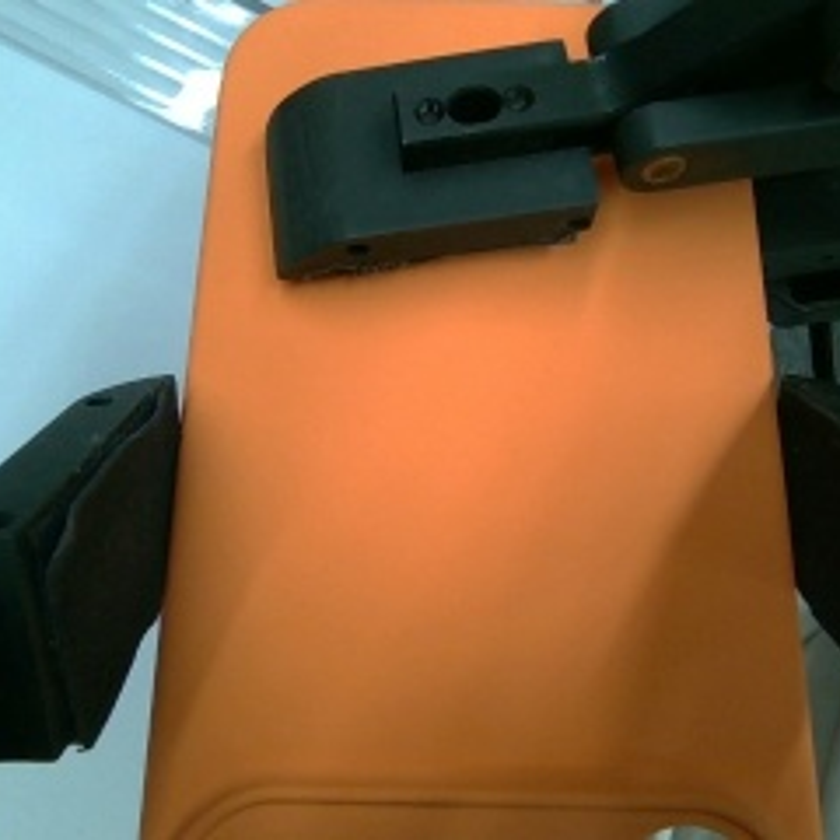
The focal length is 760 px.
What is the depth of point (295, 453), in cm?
8.6
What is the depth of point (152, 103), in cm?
25.1
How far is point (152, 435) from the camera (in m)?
0.082
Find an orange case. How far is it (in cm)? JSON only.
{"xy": [481, 656], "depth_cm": 7.9}
